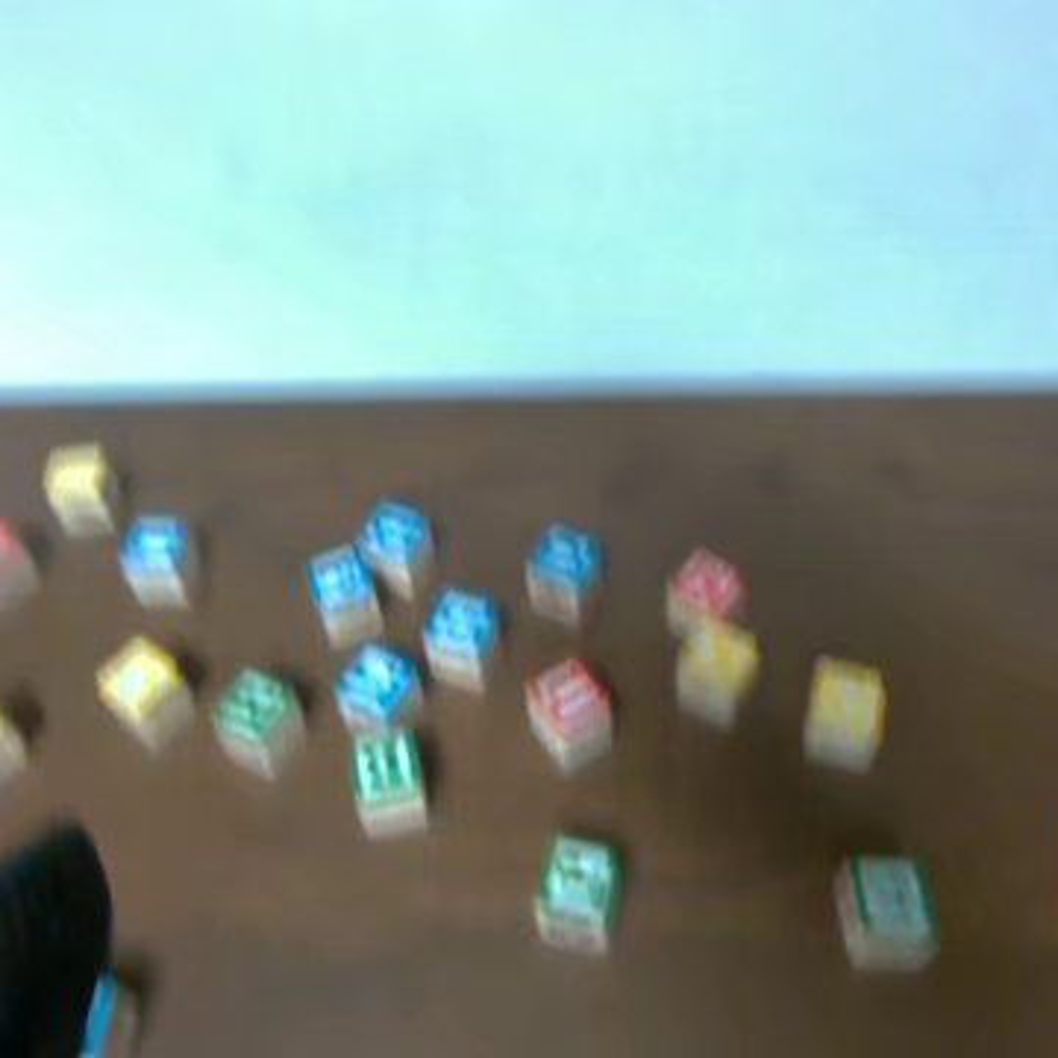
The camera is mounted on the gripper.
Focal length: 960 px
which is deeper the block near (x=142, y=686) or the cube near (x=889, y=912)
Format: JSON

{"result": "block"}

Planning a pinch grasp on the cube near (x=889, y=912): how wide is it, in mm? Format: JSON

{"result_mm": 37}

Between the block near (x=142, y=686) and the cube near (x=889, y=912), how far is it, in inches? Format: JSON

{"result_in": 14.0}

